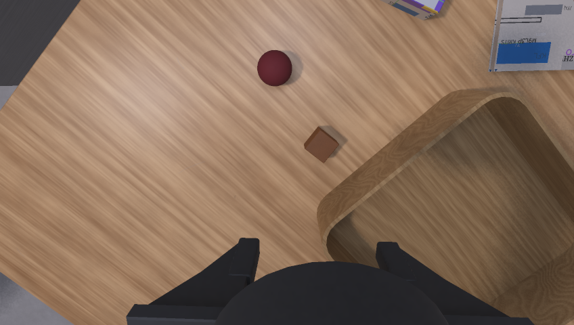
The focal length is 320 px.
Q: So how far away from us is the block near (x=321, y=144) in this picture, in cm?
A: 37.7 centimeters.
Q: What's the range from the camera to the ball near (x=274, y=68), in cm?
A: 34.5 centimeters.
Q: Depth to the bin near (x=468, y=204), please. I need it in cm.
A: 42.1 centimeters.
Q: Please compute the straight-line distance between the ball near (x=274, y=68) and the bin near (x=468, y=204). I need it in cm.
A: 30.7 centimeters.
Q: Which lies at a shorter distance from the camera: point (x=9, y=296) or point (x=265, y=252)?
A: Point (x=265, y=252).
